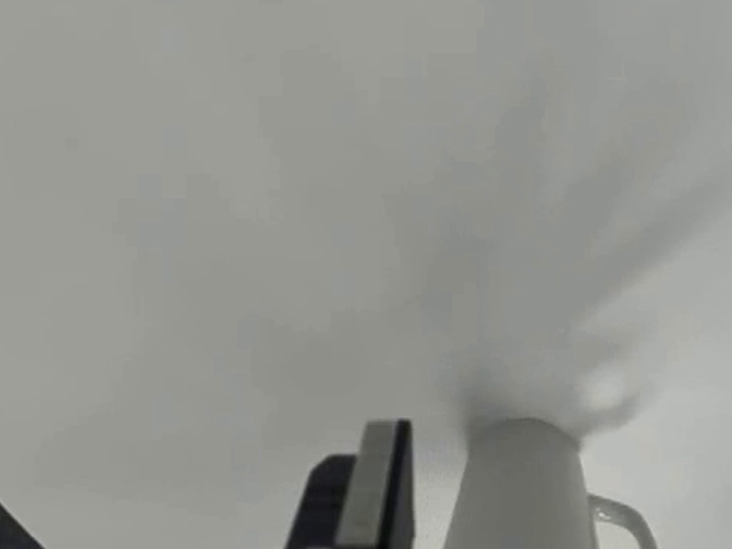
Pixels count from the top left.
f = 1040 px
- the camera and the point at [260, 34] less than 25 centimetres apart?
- no
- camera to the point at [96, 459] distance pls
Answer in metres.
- 0.62 metres
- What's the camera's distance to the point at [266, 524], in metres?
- 0.64 metres
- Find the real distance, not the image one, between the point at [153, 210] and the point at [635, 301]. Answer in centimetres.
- 24 centimetres
